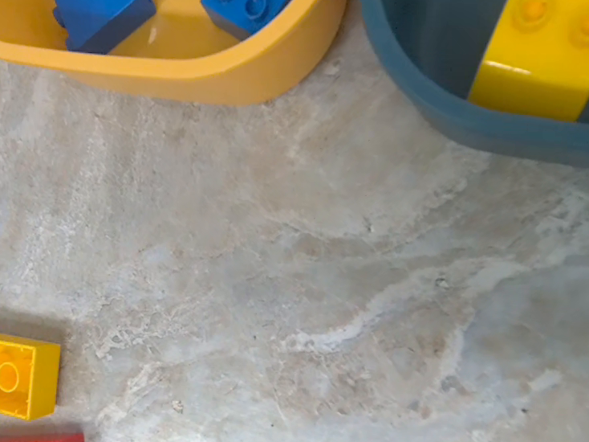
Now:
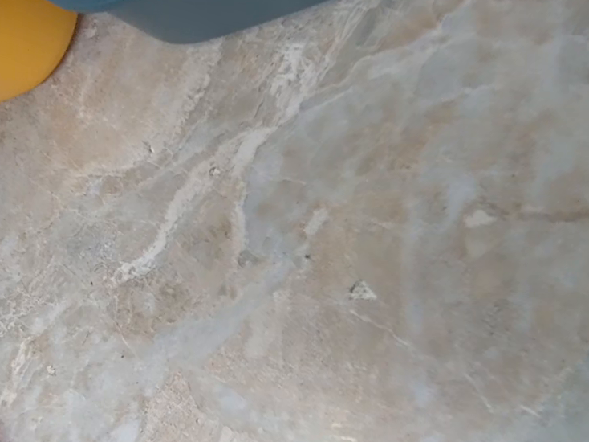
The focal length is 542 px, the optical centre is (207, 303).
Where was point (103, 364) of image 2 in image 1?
[245, 423]
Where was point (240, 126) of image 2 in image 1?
[487, 250]
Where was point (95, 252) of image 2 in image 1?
[269, 307]
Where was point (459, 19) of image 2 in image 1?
out of view
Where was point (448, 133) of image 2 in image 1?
out of view
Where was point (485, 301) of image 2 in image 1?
out of view
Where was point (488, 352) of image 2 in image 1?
out of view
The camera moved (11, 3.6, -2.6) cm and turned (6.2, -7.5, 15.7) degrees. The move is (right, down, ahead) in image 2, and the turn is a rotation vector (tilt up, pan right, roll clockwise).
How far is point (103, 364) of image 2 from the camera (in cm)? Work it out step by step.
Same point in image 1: (245, 423)
Lens distortion: small, but non-square pixels can throw off triangulation
Depth ≈ 24.9 cm
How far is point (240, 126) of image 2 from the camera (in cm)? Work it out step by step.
Same point in image 1: (487, 250)
Lens distortion: small, but non-square pixels can throw off triangulation
Depth ≈ 21.4 cm
